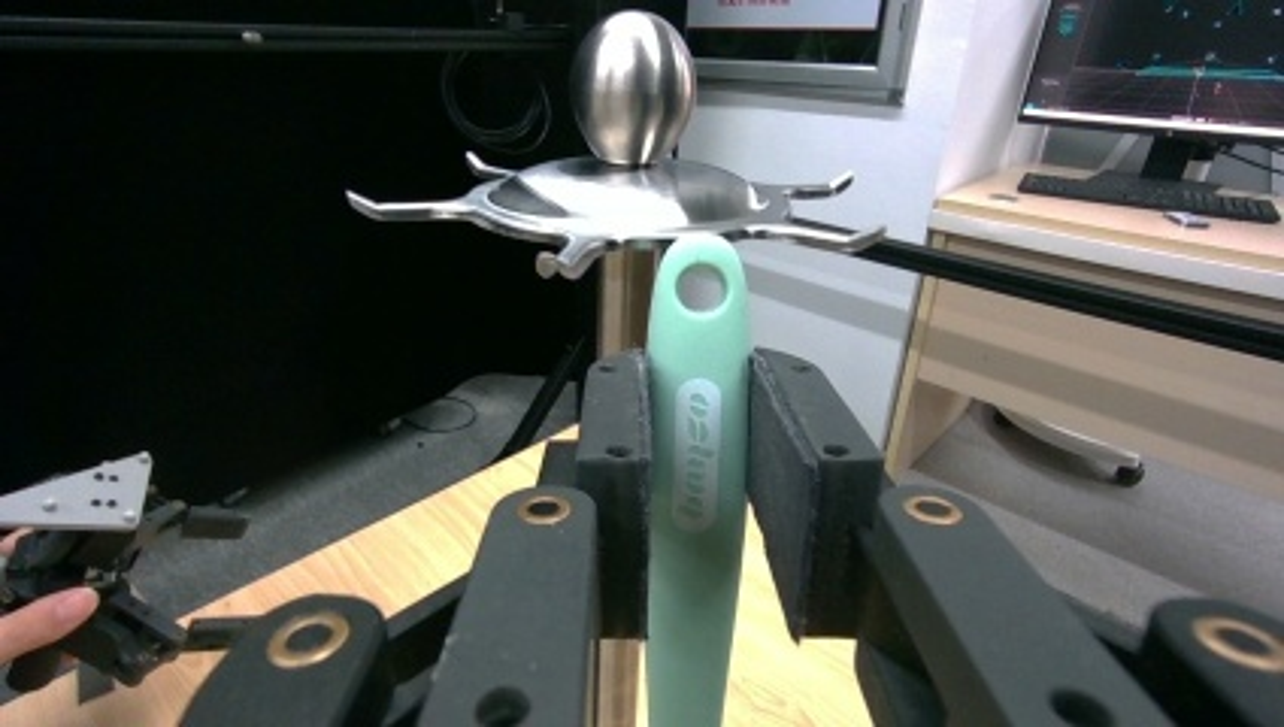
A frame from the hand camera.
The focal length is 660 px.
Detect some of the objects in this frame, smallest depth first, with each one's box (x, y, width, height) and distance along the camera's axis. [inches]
wooden desk: [0, 445, 869, 282], 23.5 in
wooden desk: [887, 170, 397, 330], 46.7 in
computer monitor: [1018, 0, 266, 182], 52.0 in
black keyboard: [1018, 173, 263, 51], 53.9 in

